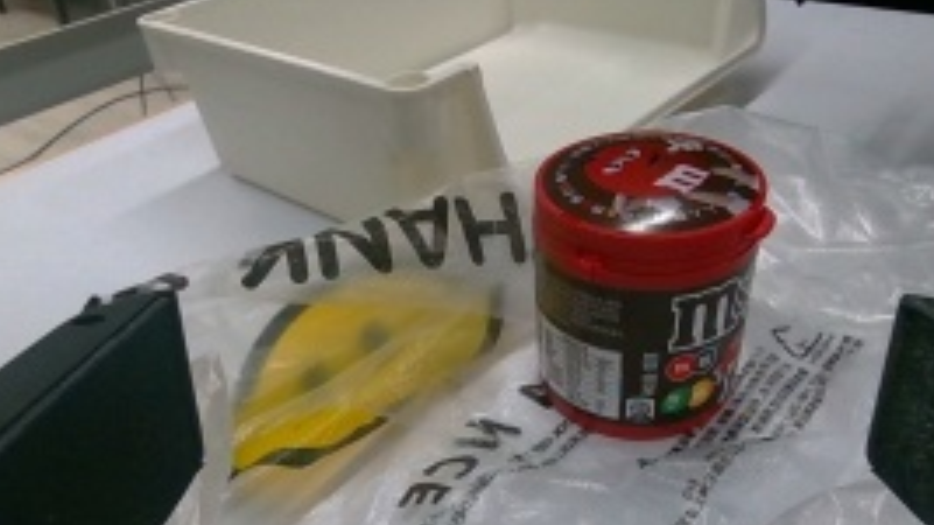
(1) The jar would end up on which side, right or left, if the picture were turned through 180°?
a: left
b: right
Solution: a: left
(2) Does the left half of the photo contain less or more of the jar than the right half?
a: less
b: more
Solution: a: less
